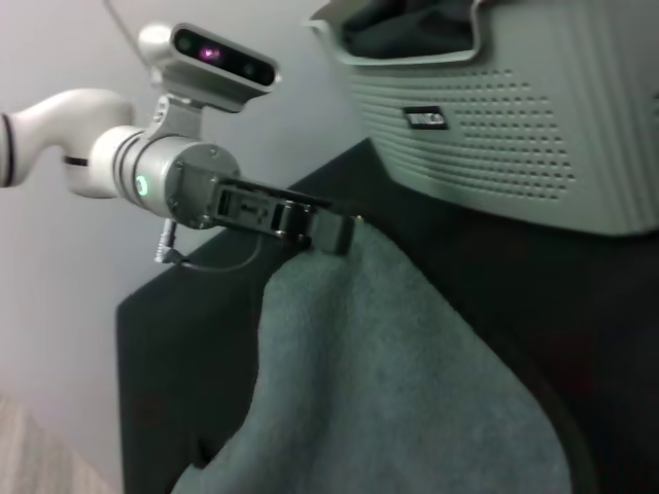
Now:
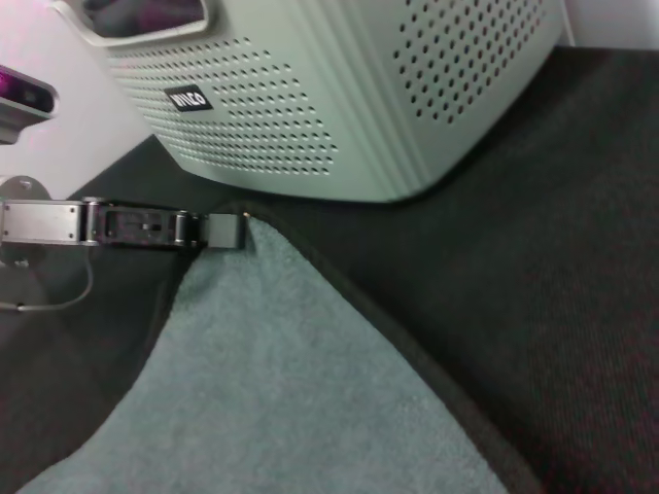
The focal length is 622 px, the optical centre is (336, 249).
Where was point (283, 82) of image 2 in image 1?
[535, 113]
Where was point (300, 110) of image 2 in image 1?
[544, 139]
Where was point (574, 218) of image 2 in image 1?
out of view
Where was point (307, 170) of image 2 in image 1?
[533, 195]
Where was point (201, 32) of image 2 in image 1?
[463, 61]
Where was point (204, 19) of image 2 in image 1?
[471, 50]
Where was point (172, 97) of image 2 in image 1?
[408, 115]
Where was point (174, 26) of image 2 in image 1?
[435, 53]
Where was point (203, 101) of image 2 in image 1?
[440, 121]
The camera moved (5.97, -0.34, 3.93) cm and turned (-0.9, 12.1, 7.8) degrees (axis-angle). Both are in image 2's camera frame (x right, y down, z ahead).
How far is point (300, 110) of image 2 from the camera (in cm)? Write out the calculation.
In image 1: (544, 139)
Lens distortion: small
Without the rotation = (544, 139) rotated by (0.9, -12.1, -7.8) degrees = (390, 116)
Parallax in x = 390 - 300 = 90 px
Pixels from centre = 390 - 336 = 54 px
Depth = (focal length * move right - pixels from centre * move ahead) / parallax = (622 * 5.97 - 54 * 3.93) / 90 = (3713.34 - 212.22) / 90 = 3501.12 / 90 = 38.9 cm
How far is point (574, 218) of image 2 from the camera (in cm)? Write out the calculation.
In image 1: out of view, so can't triangulate
Depth ~ 35.2 cm
